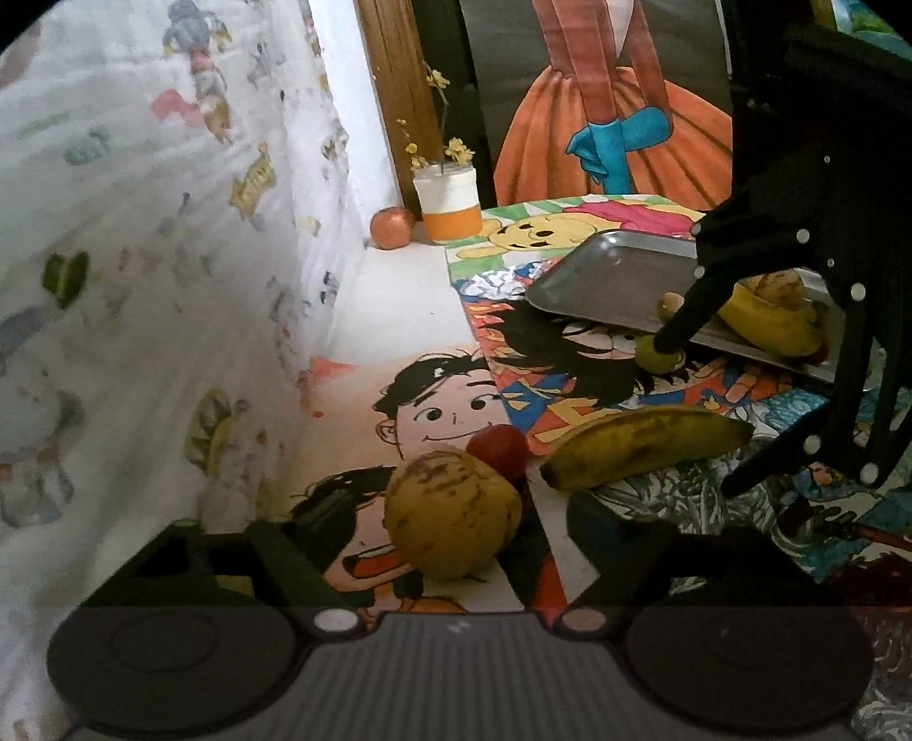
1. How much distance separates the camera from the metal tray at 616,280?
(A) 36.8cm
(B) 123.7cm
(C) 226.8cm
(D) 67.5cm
A
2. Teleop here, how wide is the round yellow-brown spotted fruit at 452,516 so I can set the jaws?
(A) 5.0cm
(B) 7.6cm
A
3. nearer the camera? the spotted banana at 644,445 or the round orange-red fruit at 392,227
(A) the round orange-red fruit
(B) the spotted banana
B
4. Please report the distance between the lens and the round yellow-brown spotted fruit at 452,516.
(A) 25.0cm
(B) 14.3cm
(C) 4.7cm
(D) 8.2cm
B
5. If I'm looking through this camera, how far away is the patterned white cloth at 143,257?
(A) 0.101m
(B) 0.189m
A
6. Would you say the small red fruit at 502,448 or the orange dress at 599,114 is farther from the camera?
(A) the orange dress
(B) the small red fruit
A
